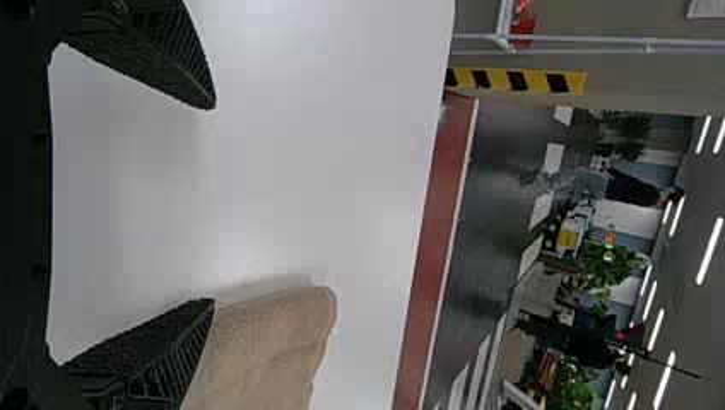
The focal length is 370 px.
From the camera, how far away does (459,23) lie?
2.031 meters

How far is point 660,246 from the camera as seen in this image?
1004.0 cm

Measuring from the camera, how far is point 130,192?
20.8cm

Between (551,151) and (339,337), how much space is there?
6759 millimetres

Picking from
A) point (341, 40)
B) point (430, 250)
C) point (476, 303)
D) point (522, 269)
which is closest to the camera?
point (341, 40)

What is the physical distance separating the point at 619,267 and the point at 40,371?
9890mm

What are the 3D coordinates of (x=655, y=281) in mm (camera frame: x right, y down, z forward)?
(7780, 2064, 9729)

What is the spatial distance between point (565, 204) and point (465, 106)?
8.074m

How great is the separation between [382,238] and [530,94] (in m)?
1.936

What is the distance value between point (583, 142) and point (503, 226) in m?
6.356

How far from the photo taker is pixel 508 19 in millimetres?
1595

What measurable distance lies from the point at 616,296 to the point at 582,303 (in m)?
2.889

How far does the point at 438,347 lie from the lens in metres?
3.529

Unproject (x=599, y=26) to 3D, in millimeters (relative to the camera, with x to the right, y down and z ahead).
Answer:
(1086, -813, 1681)

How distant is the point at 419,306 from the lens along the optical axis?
9.577 feet

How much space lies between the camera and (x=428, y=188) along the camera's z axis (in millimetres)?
2565

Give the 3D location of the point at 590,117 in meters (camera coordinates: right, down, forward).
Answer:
(5.859, -2.224, 9.436)

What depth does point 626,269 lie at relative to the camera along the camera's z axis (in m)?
8.173

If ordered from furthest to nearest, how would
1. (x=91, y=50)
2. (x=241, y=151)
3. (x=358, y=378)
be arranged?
(x=358, y=378), (x=241, y=151), (x=91, y=50)

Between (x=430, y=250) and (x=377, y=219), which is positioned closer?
(x=377, y=219)

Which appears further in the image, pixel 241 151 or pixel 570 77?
pixel 570 77

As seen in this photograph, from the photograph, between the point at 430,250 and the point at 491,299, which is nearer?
the point at 430,250

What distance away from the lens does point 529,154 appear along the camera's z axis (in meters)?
4.947
